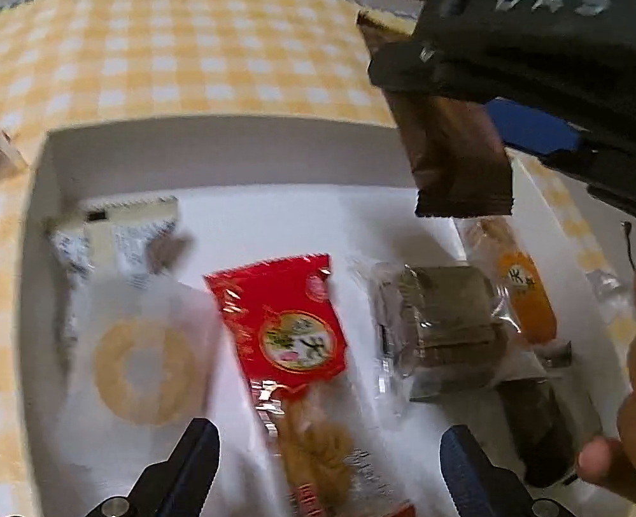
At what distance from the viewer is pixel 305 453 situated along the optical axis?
0.130m

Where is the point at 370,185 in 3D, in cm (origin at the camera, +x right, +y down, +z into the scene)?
(2.7, -3.9, 21.4)

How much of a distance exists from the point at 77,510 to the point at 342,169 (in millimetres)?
182

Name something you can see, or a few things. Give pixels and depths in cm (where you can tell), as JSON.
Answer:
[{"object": "shallow white cardboard box", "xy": [226, 153], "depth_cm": 17.0}, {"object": "orange-labelled pastry packet", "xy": [519, 279]}]

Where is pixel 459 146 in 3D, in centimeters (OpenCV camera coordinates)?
(3.7, -3.0, 10.0)

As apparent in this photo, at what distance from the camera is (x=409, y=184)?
22.0 centimetres

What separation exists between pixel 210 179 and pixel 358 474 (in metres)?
0.138

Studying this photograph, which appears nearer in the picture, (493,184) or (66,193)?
(493,184)

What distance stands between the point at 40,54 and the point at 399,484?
0.317 metres

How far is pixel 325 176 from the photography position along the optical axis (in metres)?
0.199

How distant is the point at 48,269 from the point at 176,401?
67mm

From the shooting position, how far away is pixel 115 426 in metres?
0.116

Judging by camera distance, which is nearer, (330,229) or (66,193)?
(66,193)

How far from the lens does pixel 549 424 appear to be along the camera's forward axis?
16.0 cm

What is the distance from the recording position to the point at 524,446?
0.528 ft

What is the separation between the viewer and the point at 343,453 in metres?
0.135

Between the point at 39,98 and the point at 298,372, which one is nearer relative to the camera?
the point at 298,372

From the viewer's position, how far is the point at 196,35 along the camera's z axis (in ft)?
0.799
